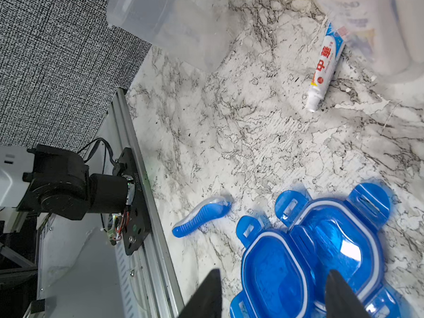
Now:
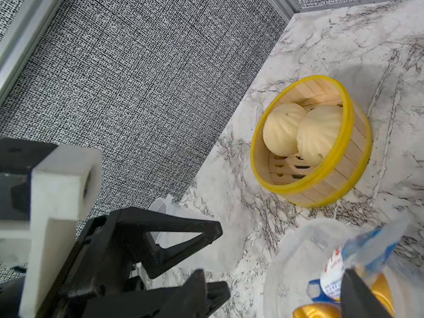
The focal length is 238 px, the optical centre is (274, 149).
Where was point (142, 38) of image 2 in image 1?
out of view
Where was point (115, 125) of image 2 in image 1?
out of view
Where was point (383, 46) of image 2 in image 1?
out of view
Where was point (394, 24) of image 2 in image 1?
out of view
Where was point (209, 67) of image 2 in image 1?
out of view
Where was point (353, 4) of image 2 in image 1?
out of view
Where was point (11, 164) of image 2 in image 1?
moved
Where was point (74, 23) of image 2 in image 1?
out of view
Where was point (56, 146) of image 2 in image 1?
moved
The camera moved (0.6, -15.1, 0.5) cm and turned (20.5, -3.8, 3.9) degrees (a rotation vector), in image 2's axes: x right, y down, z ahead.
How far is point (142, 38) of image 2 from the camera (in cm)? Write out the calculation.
In image 1: out of view, so can't triangulate
Depth by eye ~ 52.8 cm
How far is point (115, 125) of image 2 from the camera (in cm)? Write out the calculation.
In image 1: out of view, so can't triangulate
Depth by eye ~ 55.2 cm
